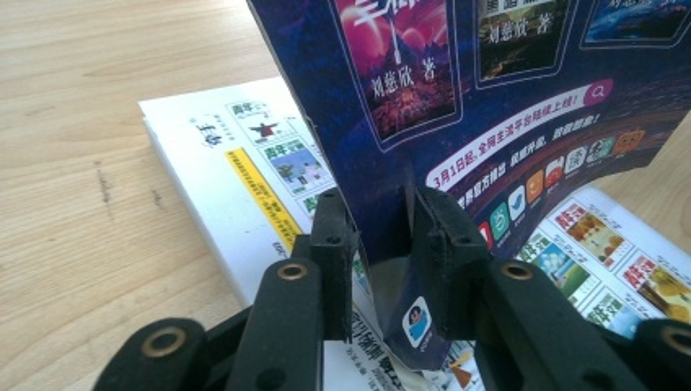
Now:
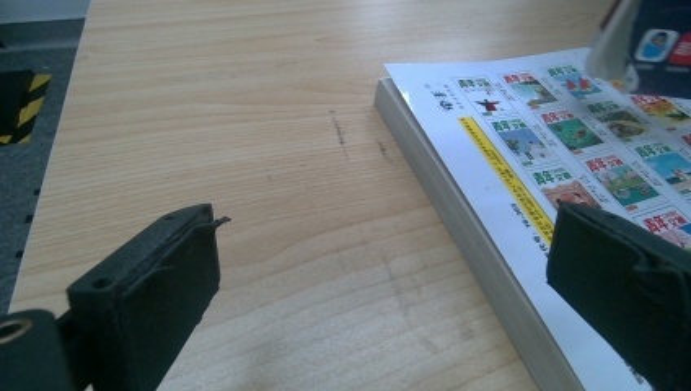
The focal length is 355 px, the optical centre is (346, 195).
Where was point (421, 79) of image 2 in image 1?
[186, 112]
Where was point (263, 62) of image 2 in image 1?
[6, 113]
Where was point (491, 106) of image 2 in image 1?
[267, 130]
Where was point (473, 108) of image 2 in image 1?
[246, 136]
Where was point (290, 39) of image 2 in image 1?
[50, 78]
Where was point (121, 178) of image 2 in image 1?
out of view
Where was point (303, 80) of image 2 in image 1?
[63, 129]
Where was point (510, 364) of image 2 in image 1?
out of view
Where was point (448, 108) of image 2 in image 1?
[216, 142]
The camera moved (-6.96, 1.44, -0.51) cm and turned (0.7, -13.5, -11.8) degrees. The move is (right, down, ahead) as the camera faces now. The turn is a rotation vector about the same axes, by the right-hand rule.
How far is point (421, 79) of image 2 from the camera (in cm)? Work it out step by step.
Match in image 1: (186, 112)
Lens distortion: small
Corrected for the turn = (186, 112) rotated by (-0.7, 13.5, 11.8) degrees = (296, 101)
Shift in x = 296 - 421 = -125 px
Pixels from centre = 296 - 346 = -50 px
Depth = (focal length · move right - pixels from centre · move ahead) / shift = (355 · (-6.96) - (-50) · (-0.51)) / (-125) = (-2470.8 - 25.5) / (-125) = -2496.3 / (-125) = 20.0 cm
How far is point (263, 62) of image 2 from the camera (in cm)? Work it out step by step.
Match in image 1: (6, 113)
Lens distortion: small
Corrected for the turn = (6, 113) rotated by (-0.7, 13.5, 11.8) degrees = (157, 81)
Shift in x = 157 - 263 = -106 px
Pixels from centre = 157 - 346 = -189 px
Depth = (focal length · move right - pixels from centre · move ahead) / shift = (355 · (-6.96) - (-189) · (-0.51)) / (-106) = (-2470.8 - 96.39) / (-106) = -2567.19 / (-106) = 24.2 cm
